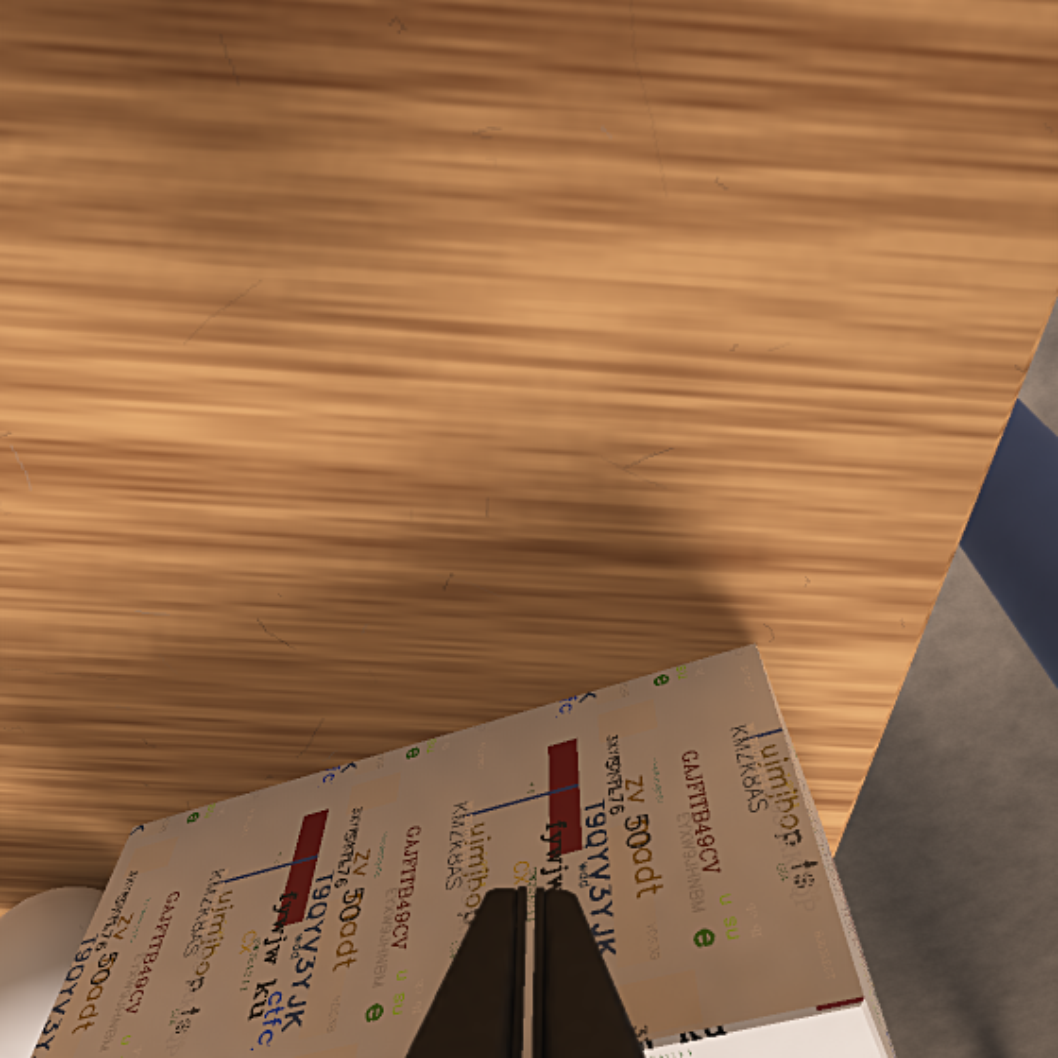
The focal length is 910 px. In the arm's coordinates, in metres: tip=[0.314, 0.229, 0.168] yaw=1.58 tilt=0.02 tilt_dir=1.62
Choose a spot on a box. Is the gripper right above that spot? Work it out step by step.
Box: at (444, 820)
Where the gripper would land: (532, 568)
Offset right in the image: about -0.017 m
Offset up in the image: about -0.044 m
Image right, in the arm's axes = (cos(yaw), sin(yaw)) = (cos(1.58), sin(1.58)) = (-0.009, 1.000)
Image up, in the arm's axes = (-sin(yaw), cos(yaw)) = (-1.000, -0.009)
Move = offset right * image right + offset up * image up = -0.017 * (-0.009, 1.000) + (-0.044) * (-1.000, -0.009) = (0.044, -0.017) m
Goal = tip + move = (0.314, 0.229) + (0.044, -0.017) = (0.358, 0.212) m
Distance to move = sqrt(0.044^2 + (-0.017)^2) = 0.047 m
Lined up (within 0.02 m)? 0.047 >= 0.02, so no
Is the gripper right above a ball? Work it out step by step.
Ball: at (38, 960)
Where the gripper would land: (532, 568)
Offset right in the image: about -0.109 m
Offset up in the image: about -0.090 m
Image right, in the arm's axes = (cos(yaw), sin(yaw)) = (cos(1.58), sin(1.58)) = (-0.009, 1.000)
Image up, in the arm's axes = (-sin(yaw), cos(yaw)) = (-1.000, -0.009)
Move = offset right * image right + offset up * image up = -0.109 * (-0.009, 1.000) + (-0.090) * (-1.000, -0.009) = (0.091, -0.108) m
Goal = tip + move = (0.314, 0.229) + (0.091, -0.108) = (0.405, 0.121) m
Distance to move = sqrt(0.091^2 + (-0.108)^2) = 0.141 m
Lined up (within 0.02 m)? 0.141 >= 0.02, so no
